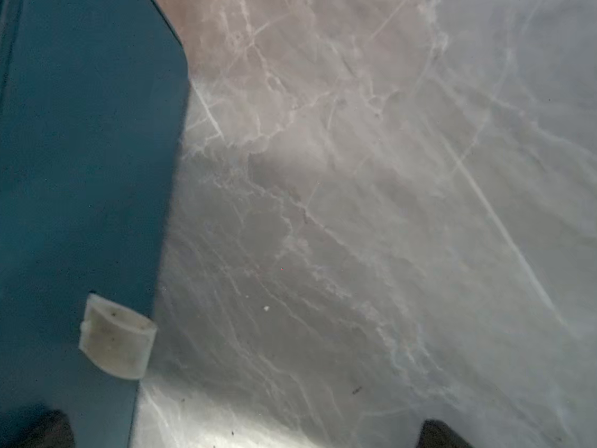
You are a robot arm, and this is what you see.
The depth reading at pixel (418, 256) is 0.125 m.
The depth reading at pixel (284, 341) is 0.126 m.
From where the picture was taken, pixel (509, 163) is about 0.126 m away.
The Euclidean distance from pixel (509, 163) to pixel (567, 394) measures 0.066 m.
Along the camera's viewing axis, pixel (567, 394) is 0.116 m out.
